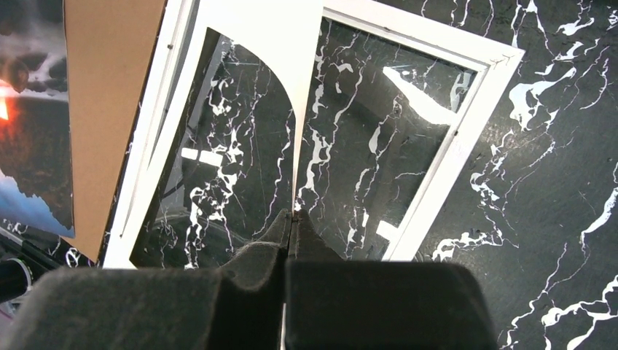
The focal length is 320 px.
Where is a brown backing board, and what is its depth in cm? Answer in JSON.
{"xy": [112, 25], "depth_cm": 39.5}
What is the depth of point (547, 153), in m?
0.266
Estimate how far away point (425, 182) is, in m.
0.300
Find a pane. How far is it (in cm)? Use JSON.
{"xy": [387, 95], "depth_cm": 30.2}
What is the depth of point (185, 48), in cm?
35.7
